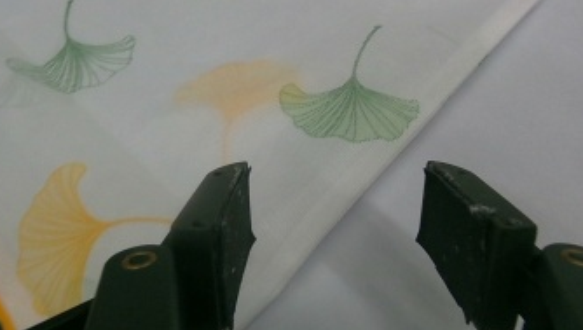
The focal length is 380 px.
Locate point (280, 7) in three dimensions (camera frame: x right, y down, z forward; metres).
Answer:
(-0.005, -0.077, 0.189)

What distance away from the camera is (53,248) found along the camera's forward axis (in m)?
0.147

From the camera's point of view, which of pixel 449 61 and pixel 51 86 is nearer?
pixel 449 61

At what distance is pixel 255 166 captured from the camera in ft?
0.496

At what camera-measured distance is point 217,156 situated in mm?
156

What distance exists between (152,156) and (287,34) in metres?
0.082

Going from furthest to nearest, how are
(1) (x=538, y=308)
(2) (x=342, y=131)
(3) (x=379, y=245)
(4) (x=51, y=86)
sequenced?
(4) (x=51, y=86)
(2) (x=342, y=131)
(3) (x=379, y=245)
(1) (x=538, y=308)

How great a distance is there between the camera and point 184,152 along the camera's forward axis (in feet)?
0.520

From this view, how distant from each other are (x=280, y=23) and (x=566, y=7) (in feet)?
0.433

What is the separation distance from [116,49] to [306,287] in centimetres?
14.7

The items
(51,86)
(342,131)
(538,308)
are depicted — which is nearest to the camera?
(538,308)

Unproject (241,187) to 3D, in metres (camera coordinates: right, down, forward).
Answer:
(-0.012, 0.006, 0.093)

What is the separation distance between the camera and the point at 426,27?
0.172 metres

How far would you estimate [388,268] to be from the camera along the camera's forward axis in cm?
12.7

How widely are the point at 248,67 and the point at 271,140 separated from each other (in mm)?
41

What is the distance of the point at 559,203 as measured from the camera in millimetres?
129

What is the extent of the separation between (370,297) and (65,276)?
0.361 ft

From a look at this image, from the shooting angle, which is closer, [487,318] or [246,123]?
[487,318]

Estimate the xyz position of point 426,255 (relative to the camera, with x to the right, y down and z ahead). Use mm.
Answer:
(47, 31, 127)

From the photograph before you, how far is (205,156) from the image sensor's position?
0.513 feet

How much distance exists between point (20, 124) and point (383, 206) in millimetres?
163

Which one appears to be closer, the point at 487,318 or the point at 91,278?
the point at 487,318

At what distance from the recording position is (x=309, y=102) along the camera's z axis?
0.530 feet
